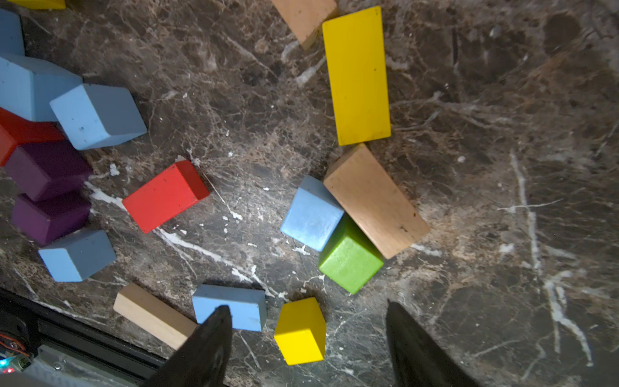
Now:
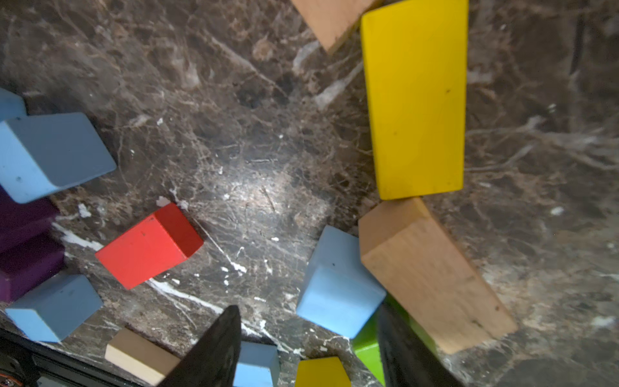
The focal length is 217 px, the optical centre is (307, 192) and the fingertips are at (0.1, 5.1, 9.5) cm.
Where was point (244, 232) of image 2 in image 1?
[242, 184]
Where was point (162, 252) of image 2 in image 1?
[179, 195]
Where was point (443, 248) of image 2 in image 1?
[375, 169]
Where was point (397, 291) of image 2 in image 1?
[349, 205]
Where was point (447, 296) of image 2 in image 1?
[381, 207]
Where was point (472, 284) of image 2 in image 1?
[396, 196]
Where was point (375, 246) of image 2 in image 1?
[332, 172]
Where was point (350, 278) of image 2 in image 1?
[319, 198]
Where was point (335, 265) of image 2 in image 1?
[310, 190]
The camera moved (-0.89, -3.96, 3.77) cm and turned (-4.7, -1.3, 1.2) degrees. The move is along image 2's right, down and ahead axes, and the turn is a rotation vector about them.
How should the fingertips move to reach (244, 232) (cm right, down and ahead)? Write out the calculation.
In image 1: (242, 184)
Lens distortion: small
Corrected for the turn = (242, 184) rotated by (4.7, 1.3, -1.2) degrees = (247, 168)
Disparity in y = 168 - 232 = -64 px
Pixels from centre = 168 - 192 = -24 px
Depth = (focal length * move down - pixels from centre * move ahead) / disparity = (217 * (-3.96) - (-24) * 3.77) / (-64) = (-859.32 - (-90.48)) / (-64) = -768.84 / (-64) = 12.0 cm
Right of the camera = (x - centre x) * depth / focal length = (244 - 307) * 12.0 / 217 = -3.5 cm
Down from the camera = (y - centre y) * depth / focal length = (232 - 192) * 12.0 / 217 = 2.2 cm
From the fingertips = (right, down, depth) - fingertips = (-3.5, 2.2, 12.0) - (0.1, 5.1, 9.5) = (-3.6, -2.9, 2.5) cm
Is that point where the fingertips would close? no
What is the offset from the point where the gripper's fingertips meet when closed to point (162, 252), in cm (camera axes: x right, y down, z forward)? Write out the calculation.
In image 1: (179, 195)
Lens distortion: small
Corrected for the turn = (179, 195) rotated by (4.7, 1.3, -1.2) degrees = (185, 180)
Disparity in y = 180 - 252 = -72 px
Pixels from centre = 180 - 192 = -12 px
Depth = (focal length * move down - pixels from centre * move ahead) / disparity = (217 * (-3.96) - (-12) * 3.77) / (-72) = (-859.32 - (-45.24)) / (-72) = -814.08 / (-72) = 11.3 cm
Right of the camera ≈ -7.6 cm
Down from the camera ≈ 2.9 cm
From the fingertips = (right, down, depth) - fingertips = (-7.6, 2.9, 11.3) - (0.1, 5.1, 9.5) = (-7.7, -2.2, 1.8) cm
Is that point where the fingertips would close? no
